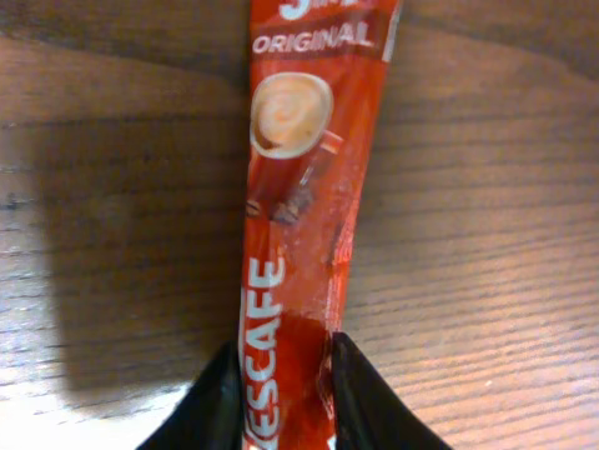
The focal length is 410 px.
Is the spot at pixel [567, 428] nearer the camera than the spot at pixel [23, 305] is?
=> no
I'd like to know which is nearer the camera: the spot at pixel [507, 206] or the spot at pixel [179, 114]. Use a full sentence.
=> Of the spot at pixel [179, 114] and the spot at pixel [507, 206], the one nearer the lens is the spot at pixel [179, 114].
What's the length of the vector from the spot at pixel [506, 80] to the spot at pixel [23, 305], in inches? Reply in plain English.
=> Straight-line distance, the spot at pixel [506, 80] to the spot at pixel [23, 305]: 4.8 in.
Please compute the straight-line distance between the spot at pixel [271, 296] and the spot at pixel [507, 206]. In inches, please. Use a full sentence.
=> The real-world distance between the spot at pixel [271, 296] and the spot at pixel [507, 206] is approximately 2.8 in.
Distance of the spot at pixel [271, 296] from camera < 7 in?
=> yes
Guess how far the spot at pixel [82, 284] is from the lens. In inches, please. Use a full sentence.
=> The spot at pixel [82, 284] is at a depth of 3.3 in.
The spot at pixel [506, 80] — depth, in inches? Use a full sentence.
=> The distance from the camera to the spot at pixel [506, 80] is 4.0 in.
